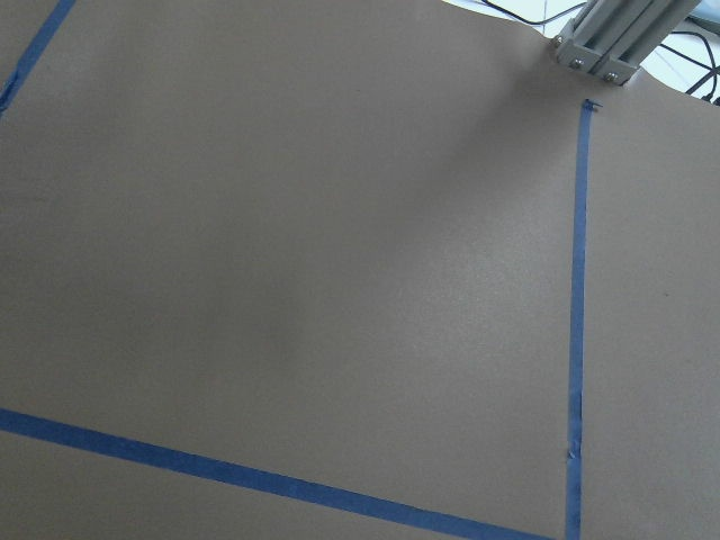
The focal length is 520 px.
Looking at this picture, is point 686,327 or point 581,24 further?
point 581,24

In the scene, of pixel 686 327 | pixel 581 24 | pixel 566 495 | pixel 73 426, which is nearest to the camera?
pixel 73 426

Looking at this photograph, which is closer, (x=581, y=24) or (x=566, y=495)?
(x=566, y=495)

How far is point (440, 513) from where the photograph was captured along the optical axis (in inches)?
11.39

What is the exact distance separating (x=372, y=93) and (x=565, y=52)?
176 millimetres

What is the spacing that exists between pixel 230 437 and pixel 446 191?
0.715ft

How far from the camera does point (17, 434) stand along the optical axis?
259 mm

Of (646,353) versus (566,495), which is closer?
(566,495)

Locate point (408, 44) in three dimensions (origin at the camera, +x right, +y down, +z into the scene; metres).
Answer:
(0.039, -0.184, 0.420)

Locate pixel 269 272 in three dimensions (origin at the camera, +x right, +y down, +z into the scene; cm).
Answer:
(-5.6, 0.0, 32.2)

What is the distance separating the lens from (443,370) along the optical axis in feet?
1.056

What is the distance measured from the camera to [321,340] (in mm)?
313

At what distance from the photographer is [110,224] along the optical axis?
31.0cm

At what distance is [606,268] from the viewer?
1.253ft

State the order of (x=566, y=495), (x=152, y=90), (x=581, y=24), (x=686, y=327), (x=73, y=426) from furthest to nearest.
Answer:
1. (x=581, y=24)
2. (x=686, y=327)
3. (x=152, y=90)
4. (x=566, y=495)
5. (x=73, y=426)

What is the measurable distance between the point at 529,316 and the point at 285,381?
168mm

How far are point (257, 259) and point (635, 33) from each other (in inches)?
13.50

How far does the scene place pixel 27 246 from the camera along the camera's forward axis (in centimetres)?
29.4

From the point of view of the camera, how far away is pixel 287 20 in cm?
40.0

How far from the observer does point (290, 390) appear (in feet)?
0.976

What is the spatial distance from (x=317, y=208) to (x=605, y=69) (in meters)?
0.284

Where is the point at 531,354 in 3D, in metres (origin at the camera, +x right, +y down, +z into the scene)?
(0.111, 0.053, 0.339)

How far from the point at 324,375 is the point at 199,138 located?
0.574 feet
